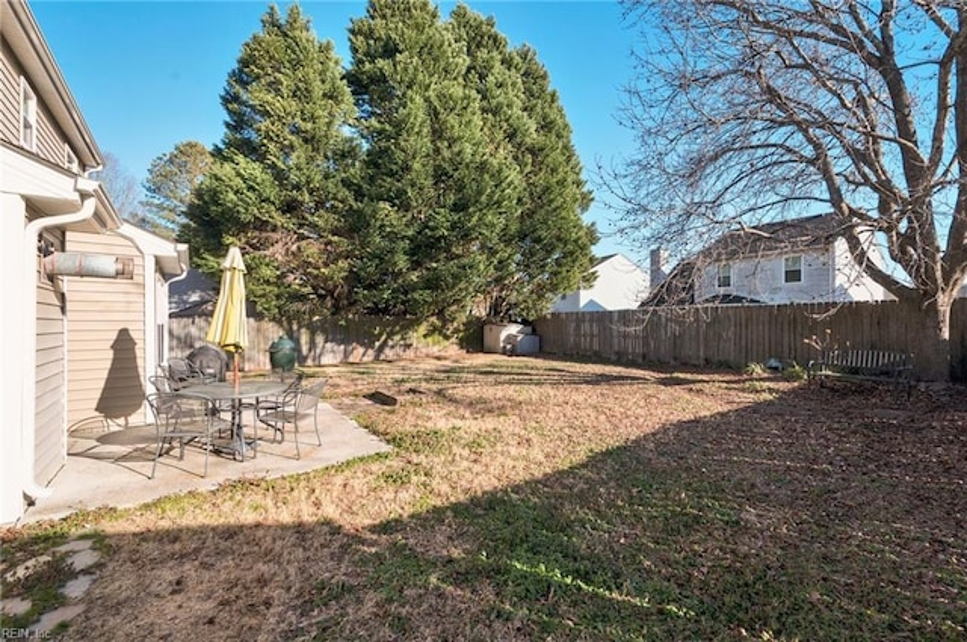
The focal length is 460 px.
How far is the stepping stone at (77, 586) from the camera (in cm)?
267.2
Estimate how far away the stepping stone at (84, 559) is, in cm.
295.7
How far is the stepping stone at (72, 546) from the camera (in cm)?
311.1
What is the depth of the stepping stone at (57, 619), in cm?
241.2
